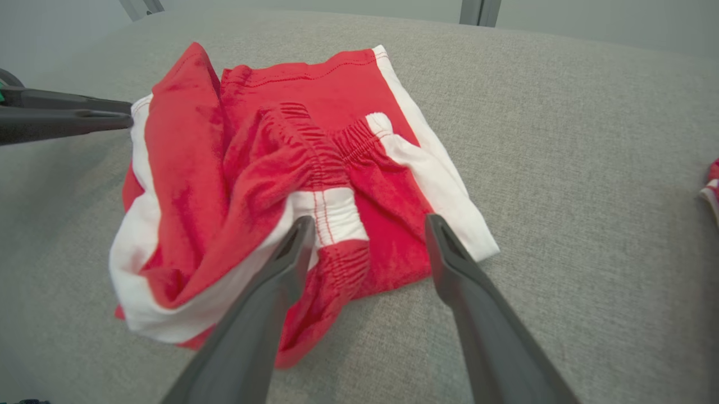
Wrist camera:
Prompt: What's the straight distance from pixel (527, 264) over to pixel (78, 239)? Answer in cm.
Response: About 29.5 cm.

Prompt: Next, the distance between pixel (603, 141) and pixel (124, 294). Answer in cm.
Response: About 27.0 cm.

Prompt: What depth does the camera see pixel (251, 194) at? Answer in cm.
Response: About 10.4 cm.

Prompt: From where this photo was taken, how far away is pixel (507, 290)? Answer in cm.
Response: About 13.6 cm.

